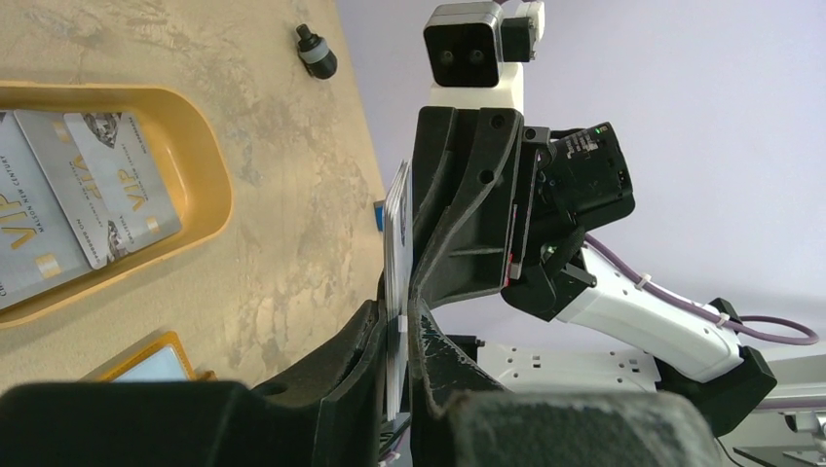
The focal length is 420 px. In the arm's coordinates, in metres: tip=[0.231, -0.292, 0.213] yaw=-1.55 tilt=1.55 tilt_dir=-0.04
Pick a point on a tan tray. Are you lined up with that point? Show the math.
Tan tray: pixel (210, 180)
Spot straight below the gripper: (16, 378)
Error right in the picture ≈ 0.026 m
Error up in the picture ≈ 0.150 m
Picture right, in the arm's axes = (cos(yaw), sin(yaw)) = (cos(-1.55), sin(-1.55)) = (0.021, -1.000)
Picture up, in the arm's axes = (-sin(yaw), cos(yaw)) = (1.000, 0.021)
Move = error right × picture right + error up × picture up = 0.026 × (0.021, -1.000) + 0.150 × (1.000, 0.021) = (0.151, -0.023) m
New position = tip + move = (0.231, -0.292) + (0.151, -0.023) = (0.382, -0.315) m
Length of the move = √(0.151² + (-0.023)²) = 0.153 m
Lined up (within 0.02 m)? 0.153 ≥ 0.02, so no
